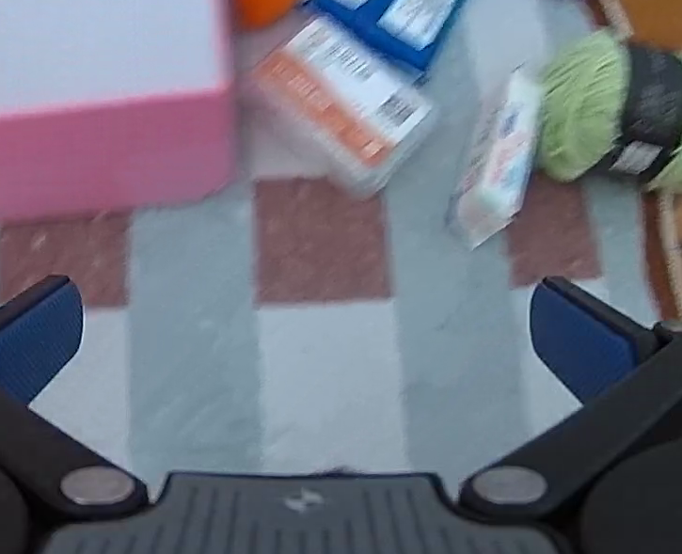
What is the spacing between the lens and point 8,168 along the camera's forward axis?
279mm

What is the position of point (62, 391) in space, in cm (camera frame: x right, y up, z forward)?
(-13.4, -6.1, 32.4)

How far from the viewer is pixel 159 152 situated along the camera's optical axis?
11.45 inches

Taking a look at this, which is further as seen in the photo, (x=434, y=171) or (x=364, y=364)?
(x=434, y=171)

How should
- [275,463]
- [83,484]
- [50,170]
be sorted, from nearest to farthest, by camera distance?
[83,484] → [50,170] → [275,463]

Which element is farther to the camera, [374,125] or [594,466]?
[374,125]

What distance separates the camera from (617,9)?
1.407ft

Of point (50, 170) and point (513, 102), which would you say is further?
point (513, 102)

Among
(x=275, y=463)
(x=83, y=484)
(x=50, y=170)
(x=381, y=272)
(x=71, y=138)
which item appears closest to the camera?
(x=83, y=484)

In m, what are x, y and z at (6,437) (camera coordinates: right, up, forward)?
(-0.036, -0.019, 0.071)

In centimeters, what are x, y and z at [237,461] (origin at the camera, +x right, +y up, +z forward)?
(-4.8, -9.0, 32.9)

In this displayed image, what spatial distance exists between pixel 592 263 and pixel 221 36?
0.239m

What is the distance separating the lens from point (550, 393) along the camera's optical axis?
36.0 cm

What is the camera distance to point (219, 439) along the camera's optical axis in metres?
0.330

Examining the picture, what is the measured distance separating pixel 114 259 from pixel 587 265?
0.254 meters

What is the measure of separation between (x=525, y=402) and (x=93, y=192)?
0.788 ft

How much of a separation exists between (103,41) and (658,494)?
384 millimetres

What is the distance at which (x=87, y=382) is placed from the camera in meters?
0.328

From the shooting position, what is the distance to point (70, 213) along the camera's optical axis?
339mm

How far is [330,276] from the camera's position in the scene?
35.7cm

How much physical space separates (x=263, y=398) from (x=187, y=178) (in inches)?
4.41

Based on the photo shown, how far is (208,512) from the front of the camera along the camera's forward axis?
0.199ft
